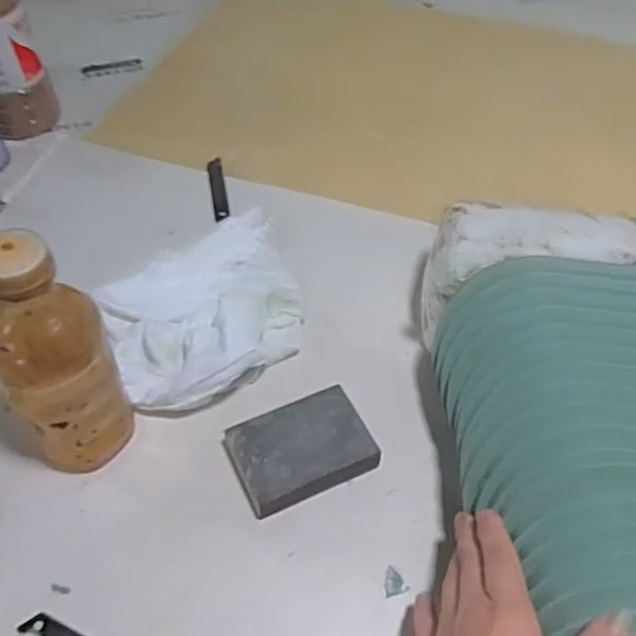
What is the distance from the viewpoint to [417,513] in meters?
0.491

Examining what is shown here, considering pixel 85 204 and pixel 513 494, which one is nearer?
pixel 513 494

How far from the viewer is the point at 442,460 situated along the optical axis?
1.696 feet

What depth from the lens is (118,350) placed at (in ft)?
1.816

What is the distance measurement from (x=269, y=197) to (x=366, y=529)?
1.229ft

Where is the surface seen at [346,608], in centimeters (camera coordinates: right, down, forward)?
(1.9, 19.7, 45.2)

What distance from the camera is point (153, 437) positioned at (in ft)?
1.723

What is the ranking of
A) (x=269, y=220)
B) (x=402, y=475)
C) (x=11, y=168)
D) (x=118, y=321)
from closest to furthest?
(x=402, y=475), (x=118, y=321), (x=269, y=220), (x=11, y=168)

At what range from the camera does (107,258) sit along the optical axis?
64.6cm

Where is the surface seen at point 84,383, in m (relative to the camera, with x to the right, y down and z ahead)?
(-0.152, 0.043, 0.434)

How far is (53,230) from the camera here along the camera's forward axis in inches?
25.88

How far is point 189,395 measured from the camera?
518mm

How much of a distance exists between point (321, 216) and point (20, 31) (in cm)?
39.3

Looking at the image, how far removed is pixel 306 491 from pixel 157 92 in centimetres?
54.6

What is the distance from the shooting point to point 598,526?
1.243 feet

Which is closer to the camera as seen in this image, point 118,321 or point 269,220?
point 118,321

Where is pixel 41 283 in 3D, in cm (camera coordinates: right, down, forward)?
(-15.9, -2.0, 38.5)

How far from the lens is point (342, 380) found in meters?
0.565

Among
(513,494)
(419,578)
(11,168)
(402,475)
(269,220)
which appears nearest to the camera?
(513,494)

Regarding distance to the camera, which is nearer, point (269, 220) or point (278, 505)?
point (278, 505)

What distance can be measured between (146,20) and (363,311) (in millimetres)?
664

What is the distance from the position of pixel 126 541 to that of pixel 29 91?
56.2 centimetres

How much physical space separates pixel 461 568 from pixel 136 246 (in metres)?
0.437
